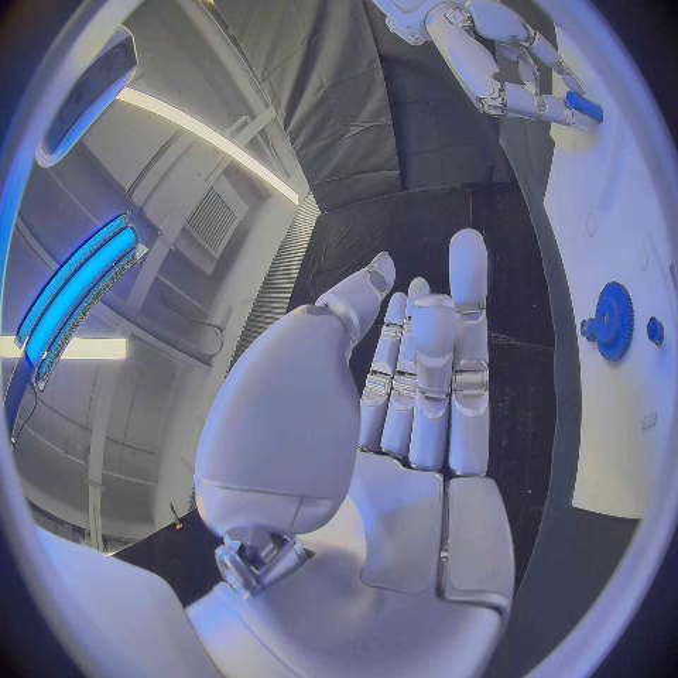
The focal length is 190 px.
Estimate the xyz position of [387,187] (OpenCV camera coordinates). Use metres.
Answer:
(0.288, -0.775, 1.048)

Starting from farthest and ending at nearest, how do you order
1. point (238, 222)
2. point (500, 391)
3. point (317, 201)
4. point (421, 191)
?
point (238, 222), point (317, 201), point (421, 191), point (500, 391)

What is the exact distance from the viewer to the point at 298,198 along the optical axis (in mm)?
1633

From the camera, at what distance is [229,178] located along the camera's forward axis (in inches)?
57.85

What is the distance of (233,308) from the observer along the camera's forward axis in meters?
1.643

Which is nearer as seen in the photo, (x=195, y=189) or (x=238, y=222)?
(x=195, y=189)

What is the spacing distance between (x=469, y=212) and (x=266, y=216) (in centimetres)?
193.1

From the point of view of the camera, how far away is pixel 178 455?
125.9cm

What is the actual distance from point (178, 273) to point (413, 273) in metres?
1.865

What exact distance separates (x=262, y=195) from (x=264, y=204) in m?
0.092

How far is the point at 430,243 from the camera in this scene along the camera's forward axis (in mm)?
834

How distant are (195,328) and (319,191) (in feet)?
4.781

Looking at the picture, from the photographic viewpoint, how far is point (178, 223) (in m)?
1.085

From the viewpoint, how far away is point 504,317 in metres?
0.608

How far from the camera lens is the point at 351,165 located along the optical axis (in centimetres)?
102.0

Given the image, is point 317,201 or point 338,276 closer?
point 338,276

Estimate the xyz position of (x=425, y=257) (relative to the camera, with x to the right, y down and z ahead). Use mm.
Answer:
(392, -310, 820)

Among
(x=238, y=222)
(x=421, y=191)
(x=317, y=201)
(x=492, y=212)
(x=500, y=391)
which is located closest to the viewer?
(x=500, y=391)

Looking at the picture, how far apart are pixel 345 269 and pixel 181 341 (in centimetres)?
154.6

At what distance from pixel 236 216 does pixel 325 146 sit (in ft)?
3.844

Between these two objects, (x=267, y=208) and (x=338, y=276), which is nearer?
(x=338, y=276)

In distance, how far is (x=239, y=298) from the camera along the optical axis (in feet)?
5.471

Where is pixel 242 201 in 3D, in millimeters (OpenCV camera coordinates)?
(-1026, -1145, 1624)
